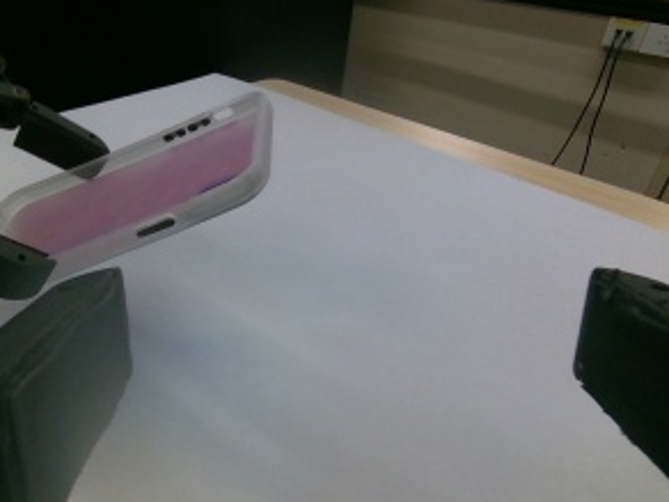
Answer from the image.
**Camera distance of point <647, 257> in m? Round it.**
0.34 meters

**Which is nearest the camera out of point <479, 370> and point <631, 159>?**
Point <479, 370>

**which one closer to camera, point <278, 26> or point <321, 477>?**
Point <321, 477>

